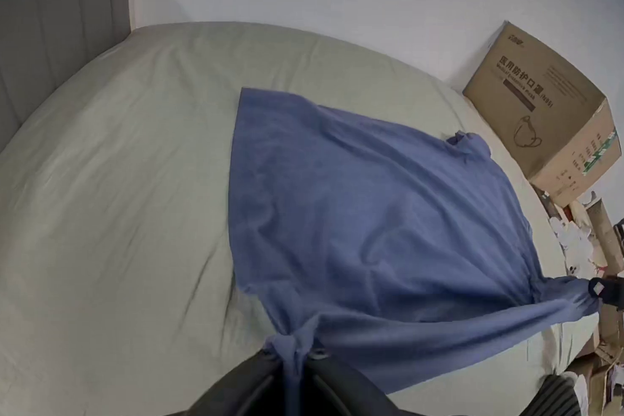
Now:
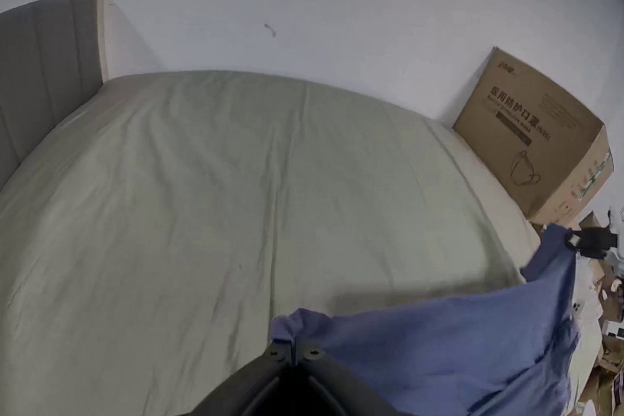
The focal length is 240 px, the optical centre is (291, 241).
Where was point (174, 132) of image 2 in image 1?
[198, 60]
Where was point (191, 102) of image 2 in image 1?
[213, 42]
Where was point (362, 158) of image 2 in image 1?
[360, 89]
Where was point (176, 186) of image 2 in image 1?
[198, 90]
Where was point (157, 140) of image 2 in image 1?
[183, 64]
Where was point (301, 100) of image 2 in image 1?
[312, 46]
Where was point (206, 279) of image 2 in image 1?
[214, 140]
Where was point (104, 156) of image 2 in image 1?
[138, 75]
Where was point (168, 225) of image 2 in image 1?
[189, 111]
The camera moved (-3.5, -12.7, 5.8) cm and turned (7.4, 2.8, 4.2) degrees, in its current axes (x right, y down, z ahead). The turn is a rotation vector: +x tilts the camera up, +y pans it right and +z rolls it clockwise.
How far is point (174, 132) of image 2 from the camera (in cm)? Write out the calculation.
In image 1: (198, 60)
Lens distortion: too large to triangulate
Estimated depth ~ 38.8 cm
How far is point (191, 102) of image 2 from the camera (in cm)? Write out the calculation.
In image 1: (213, 42)
Lens distortion: too large to triangulate
Estimated depth ~ 47.5 cm
